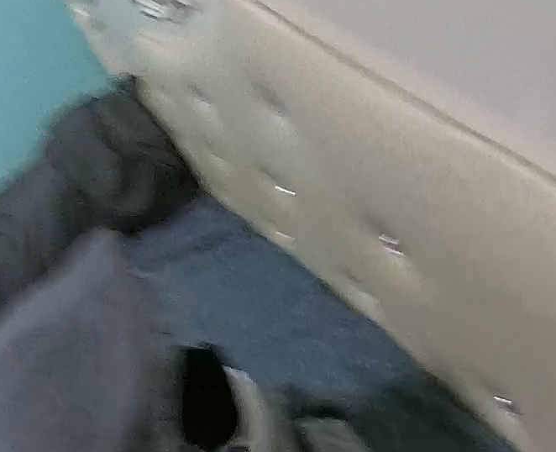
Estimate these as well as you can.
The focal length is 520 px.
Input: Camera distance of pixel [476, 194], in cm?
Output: 25.4 cm
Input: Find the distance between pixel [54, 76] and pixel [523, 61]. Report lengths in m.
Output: 1.143 m
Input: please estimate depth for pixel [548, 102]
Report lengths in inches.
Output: 7.6 in
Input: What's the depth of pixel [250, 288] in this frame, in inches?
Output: 24.4 in
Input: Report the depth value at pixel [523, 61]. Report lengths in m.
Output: 0.193 m
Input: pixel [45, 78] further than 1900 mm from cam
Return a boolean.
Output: False
